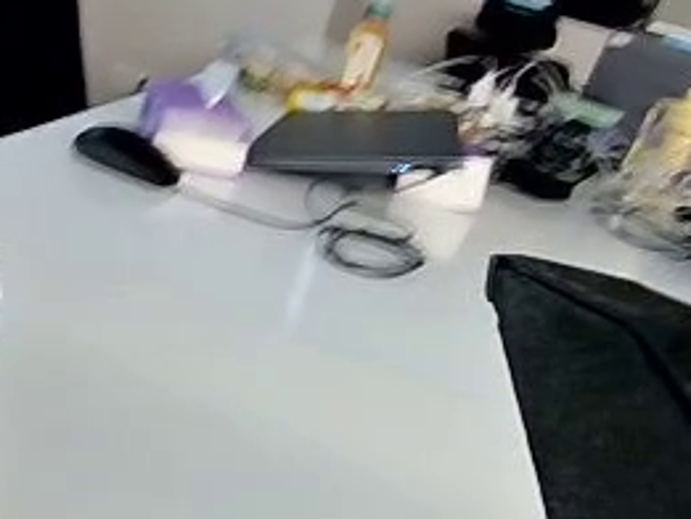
[INFO] the point at (565, 417)/the point at (141, 165) farther from lens: point at (141, 165)
[INFO] depth reading for the point at (649, 300) (centimetres): 8.4
[INFO] camera-to-point at (599, 387) distance (centimetres): 8.0
[INFO] the point at (549, 446) depth (from camera) (centimetres): 8.8
[INFO] the point at (289, 213) z-depth (centimetres): 72.0
[INFO] depth reading for the point at (223, 146) (centimetres): 74.3
